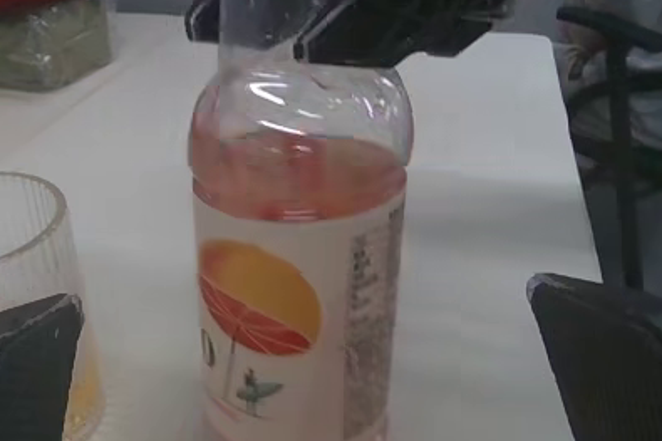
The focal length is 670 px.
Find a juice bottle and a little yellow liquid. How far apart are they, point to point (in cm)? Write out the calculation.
Juice bottle: pixel (300, 146), depth ≈ 15.9 cm
Little yellow liquid: pixel (263, 178), depth ≈ 16.2 cm
Difference in the image plane ≈ 1.1 cm
Depth difference = 16.2 − 15.9 = 0.3 cm
Straight-line distance = √(difference in the image plane² + depth difference²) = √(1.1² + 0.3²) = 1.1 cm
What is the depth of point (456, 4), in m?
0.167
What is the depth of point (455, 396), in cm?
26.5
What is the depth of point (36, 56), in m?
0.557
